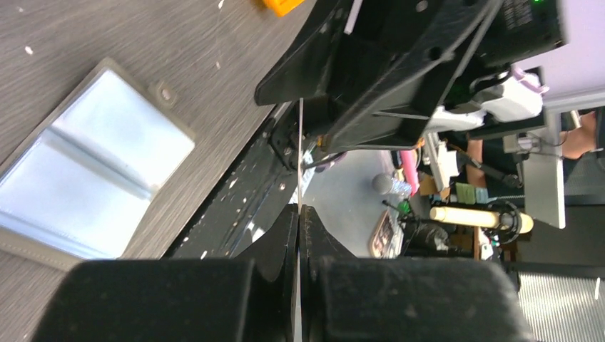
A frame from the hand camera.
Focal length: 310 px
proximity winner pixel (404,295) vs pixel (16,217) - pixel (404,295)
pixel (210,94) distance from lens - 36cm
pixel (383,77) observed depth - 17cm
depth of pixel (290,117) - 48cm
pixel (392,83) depth from viewpoint - 17cm
pixel (137,164) depth estimate - 27cm
